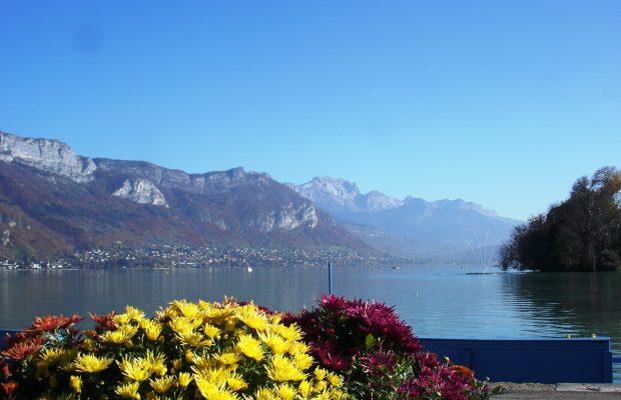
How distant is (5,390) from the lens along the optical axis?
3.88m

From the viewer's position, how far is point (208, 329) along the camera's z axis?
407 cm

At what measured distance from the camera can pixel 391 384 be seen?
4.32 meters

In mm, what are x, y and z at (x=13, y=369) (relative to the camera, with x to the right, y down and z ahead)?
(-1777, 1016, 4203)

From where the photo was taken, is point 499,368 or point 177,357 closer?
point 177,357

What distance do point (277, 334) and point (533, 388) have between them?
5708 millimetres

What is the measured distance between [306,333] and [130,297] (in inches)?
2451

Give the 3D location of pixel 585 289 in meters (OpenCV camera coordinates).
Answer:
(23.09, 7.53, 59.00)

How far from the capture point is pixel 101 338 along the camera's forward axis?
4.07m

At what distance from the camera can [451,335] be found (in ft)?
97.2

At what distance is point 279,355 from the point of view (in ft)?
12.6

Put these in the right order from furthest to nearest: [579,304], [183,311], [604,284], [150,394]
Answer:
[604,284], [579,304], [183,311], [150,394]

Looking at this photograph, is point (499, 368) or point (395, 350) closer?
point (395, 350)

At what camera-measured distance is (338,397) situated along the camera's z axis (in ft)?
13.3

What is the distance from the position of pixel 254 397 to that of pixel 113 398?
733 millimetres

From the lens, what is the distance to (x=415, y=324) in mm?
35344

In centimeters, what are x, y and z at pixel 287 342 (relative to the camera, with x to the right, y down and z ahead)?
(-13, 83, 409)

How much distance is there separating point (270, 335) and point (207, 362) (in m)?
0.48

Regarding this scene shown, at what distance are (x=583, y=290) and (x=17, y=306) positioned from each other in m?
45.2

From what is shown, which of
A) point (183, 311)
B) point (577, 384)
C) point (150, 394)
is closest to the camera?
point (150, 394)

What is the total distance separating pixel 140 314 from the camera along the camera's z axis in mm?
4531

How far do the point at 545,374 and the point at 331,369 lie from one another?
6.01 metres

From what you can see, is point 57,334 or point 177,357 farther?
point 57,334
